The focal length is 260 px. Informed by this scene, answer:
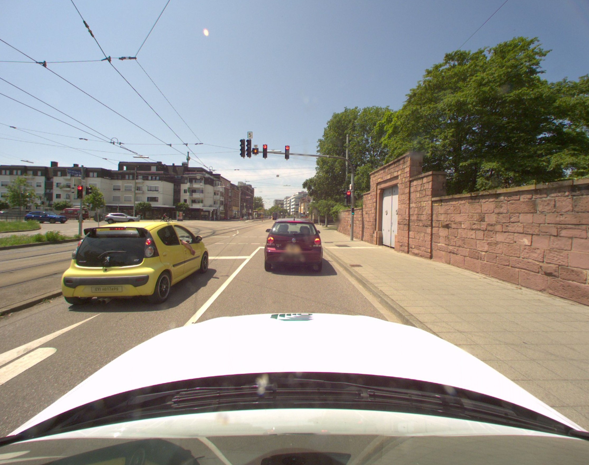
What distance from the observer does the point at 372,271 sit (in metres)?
6.66

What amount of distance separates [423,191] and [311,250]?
15.8ft

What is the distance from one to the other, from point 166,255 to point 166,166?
7744 centimetres

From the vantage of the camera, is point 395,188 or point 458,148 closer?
point 395,188

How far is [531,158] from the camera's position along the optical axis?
12391 millimetres

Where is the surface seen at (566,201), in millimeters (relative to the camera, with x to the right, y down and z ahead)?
(4543, -520, 4407)

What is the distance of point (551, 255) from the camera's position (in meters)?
4.67

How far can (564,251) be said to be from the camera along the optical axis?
14.6ft

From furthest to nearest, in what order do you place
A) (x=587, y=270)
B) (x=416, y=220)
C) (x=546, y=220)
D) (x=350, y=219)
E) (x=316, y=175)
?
(x=316, y=175)
(x=350, y=219)
(x=416, y=220)
(x=546, y=220)
(x=587, y=270)

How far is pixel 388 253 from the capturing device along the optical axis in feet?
33.7

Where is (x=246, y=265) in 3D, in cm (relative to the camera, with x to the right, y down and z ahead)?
(-146, 98, 773)

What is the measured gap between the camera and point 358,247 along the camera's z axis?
12.5m

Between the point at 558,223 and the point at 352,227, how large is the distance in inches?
574

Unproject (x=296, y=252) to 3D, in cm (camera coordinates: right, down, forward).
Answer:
(4, 51, 684)

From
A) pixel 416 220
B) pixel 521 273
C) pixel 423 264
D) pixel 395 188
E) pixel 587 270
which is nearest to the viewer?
pixel 587 270

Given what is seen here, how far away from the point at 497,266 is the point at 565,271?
55.1 inches

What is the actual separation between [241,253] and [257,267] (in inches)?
116

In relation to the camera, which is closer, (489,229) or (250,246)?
(489,229)

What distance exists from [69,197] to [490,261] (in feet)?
268

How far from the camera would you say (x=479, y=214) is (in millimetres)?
6350

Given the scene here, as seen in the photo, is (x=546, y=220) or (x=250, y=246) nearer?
(x=546, y=220)

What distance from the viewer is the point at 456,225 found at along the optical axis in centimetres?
724

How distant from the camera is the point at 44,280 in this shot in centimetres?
579
